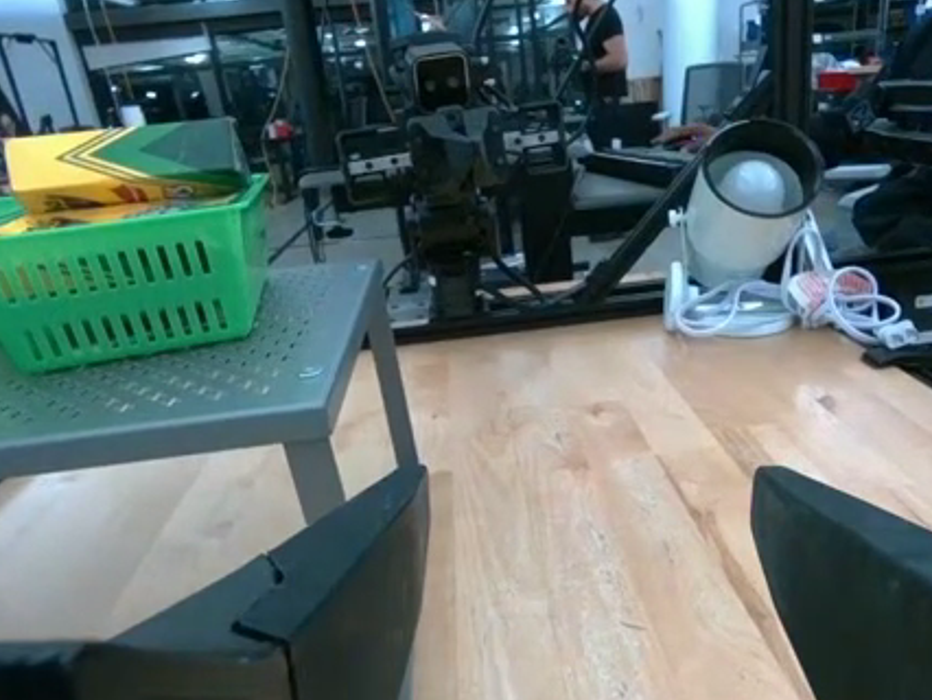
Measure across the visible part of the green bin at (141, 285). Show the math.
True span ≈ 5.5 cm
Opposite edges: (101, 227), (126, 358)
Span in the image = √((126 - 101)² + (358 - 227)²) = 133 px
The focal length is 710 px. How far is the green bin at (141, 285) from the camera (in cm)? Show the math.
Depth = focal length · true span / span in the image = 710 · 5.5 / 133 = 29.4 cm
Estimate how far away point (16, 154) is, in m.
0.31
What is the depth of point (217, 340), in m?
0.30
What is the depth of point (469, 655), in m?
0.33
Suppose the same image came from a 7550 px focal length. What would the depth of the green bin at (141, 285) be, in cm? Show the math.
Depth = focal length · true span / span in the image = 7550 · 5.5 / 133 = 312.2 cm
